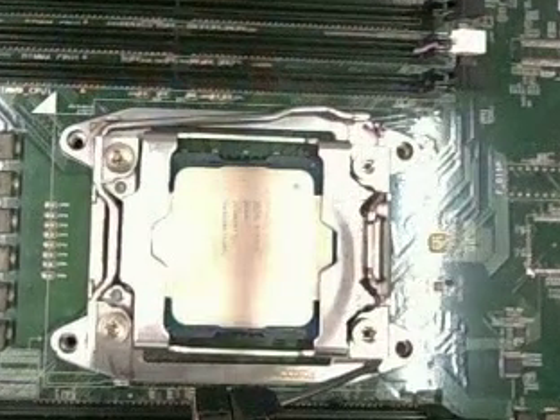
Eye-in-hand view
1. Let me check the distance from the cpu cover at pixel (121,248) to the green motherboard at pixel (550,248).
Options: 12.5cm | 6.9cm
12.5cm
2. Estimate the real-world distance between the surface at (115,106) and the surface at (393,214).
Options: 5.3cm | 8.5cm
8.5cm
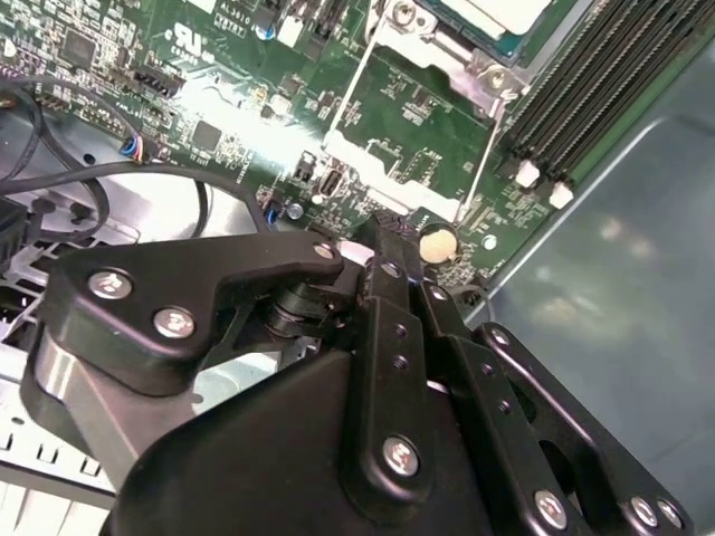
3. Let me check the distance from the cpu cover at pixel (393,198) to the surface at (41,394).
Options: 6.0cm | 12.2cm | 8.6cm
12.2cm
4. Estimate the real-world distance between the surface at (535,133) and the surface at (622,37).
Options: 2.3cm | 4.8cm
4.8cm
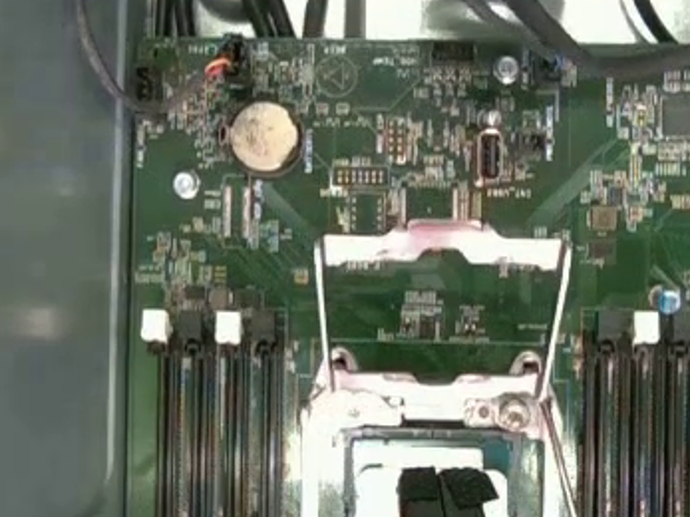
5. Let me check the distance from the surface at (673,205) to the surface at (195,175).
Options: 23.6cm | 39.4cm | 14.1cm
14.1cm
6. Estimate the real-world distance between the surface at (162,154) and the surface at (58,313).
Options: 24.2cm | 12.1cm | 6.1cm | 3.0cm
6.1cm
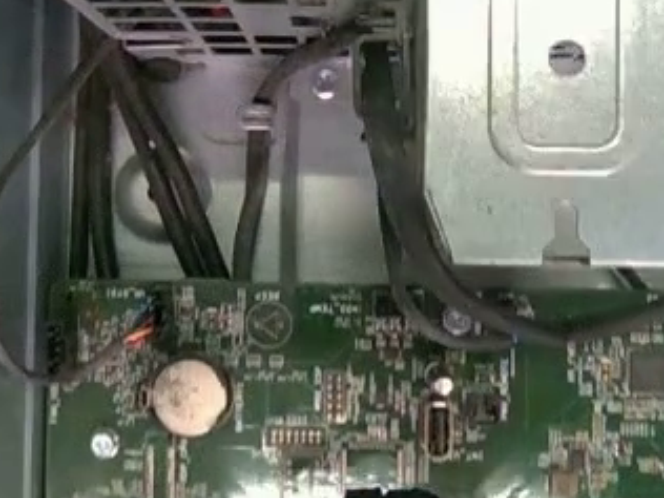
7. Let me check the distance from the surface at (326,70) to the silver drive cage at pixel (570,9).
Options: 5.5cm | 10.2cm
10.2cm
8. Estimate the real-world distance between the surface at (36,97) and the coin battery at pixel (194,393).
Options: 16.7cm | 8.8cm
8.8cm
